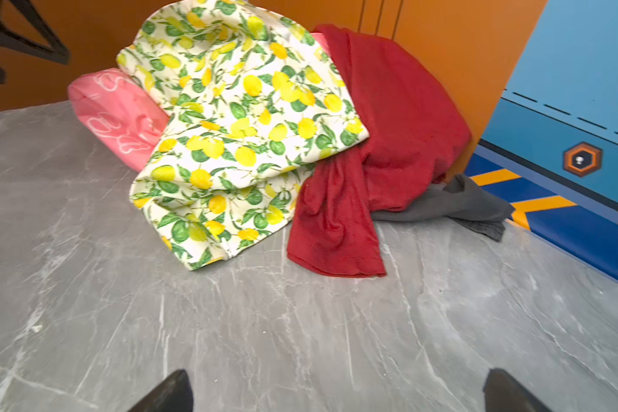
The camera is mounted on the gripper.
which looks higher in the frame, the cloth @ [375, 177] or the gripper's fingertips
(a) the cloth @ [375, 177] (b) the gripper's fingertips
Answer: a
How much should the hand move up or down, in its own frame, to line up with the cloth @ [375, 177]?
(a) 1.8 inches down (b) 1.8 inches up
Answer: a
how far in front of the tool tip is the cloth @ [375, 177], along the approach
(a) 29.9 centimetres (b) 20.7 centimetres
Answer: a
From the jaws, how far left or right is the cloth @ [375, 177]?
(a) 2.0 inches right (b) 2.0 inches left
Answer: a
